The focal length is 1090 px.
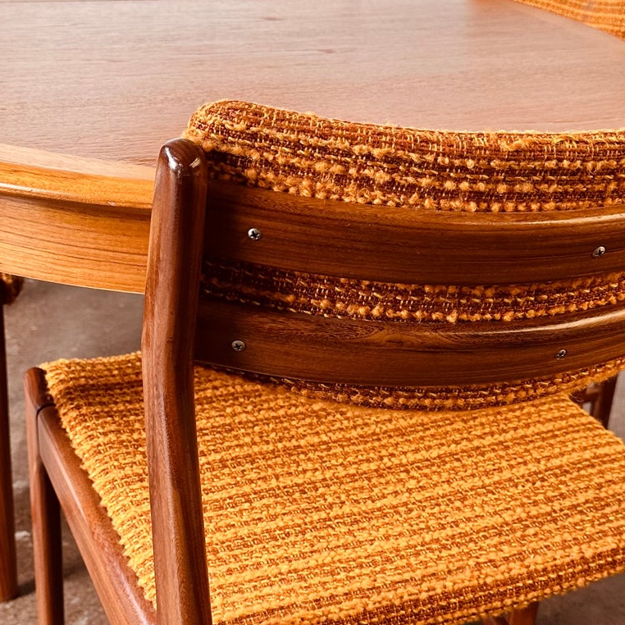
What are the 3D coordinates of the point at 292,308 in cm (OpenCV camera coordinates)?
(-1, 0, 61)

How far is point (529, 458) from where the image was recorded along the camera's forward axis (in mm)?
1009

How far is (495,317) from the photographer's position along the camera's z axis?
65cm

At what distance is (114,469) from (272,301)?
0.36 meters

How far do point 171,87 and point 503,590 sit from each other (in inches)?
21.2

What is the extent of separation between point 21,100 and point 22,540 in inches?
35.5

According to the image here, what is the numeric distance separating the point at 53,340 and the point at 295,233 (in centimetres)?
172

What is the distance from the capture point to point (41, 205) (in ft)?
2.53

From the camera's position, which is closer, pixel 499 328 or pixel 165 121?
pixel 499 328

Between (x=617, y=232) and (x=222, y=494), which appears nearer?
(x=617, y=232)

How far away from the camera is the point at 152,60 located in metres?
1.11

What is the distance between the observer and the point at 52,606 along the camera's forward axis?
3.87 ft

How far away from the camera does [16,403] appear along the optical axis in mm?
2019

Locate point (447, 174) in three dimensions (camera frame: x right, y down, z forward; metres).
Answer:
(0.07, -0.07, 0.56)

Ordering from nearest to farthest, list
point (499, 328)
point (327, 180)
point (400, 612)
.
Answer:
point (327, 180)
point (499, 328)
point (400, 612)

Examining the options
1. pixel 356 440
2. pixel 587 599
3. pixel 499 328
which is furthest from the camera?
pixel 587 599

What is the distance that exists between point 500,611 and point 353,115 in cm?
45

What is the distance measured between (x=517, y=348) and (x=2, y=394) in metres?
0.86

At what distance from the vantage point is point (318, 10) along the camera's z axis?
1428mm

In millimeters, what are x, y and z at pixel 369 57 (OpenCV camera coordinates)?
(62, -279, 1201)

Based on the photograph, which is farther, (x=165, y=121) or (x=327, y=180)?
(x=165, y=121)

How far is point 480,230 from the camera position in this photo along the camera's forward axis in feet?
1.93

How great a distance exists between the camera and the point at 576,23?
148 centimetres
